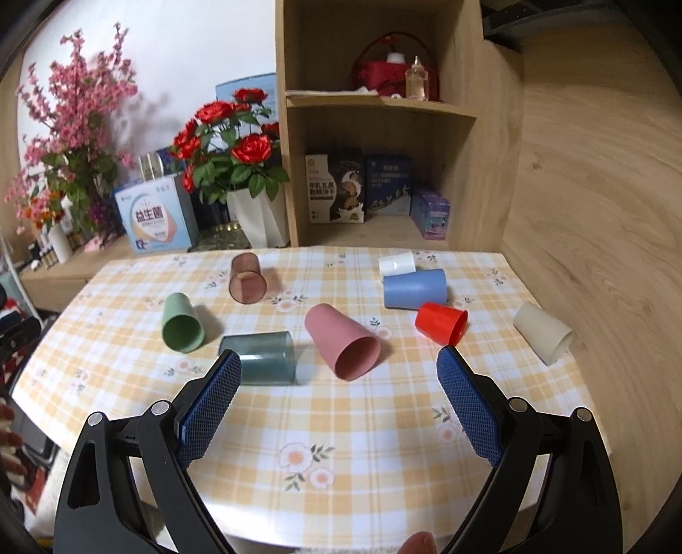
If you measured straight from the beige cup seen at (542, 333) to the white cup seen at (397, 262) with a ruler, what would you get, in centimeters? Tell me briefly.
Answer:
29.4cm or so.
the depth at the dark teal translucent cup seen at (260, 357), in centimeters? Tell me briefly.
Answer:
30.0cm from the camera.
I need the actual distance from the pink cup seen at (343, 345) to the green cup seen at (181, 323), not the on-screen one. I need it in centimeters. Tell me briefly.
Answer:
Just about 28.4cm.
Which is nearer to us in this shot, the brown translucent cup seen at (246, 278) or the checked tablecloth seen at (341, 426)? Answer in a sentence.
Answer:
The checked tablecloth is nearer.
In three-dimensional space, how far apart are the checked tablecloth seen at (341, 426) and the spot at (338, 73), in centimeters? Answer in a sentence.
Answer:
They're about 89.4cm apart.
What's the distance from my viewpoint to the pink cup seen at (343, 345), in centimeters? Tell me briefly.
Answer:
Roughly 30.2cm.
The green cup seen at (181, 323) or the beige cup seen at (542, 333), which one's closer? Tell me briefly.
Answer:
Should be the beige cup.
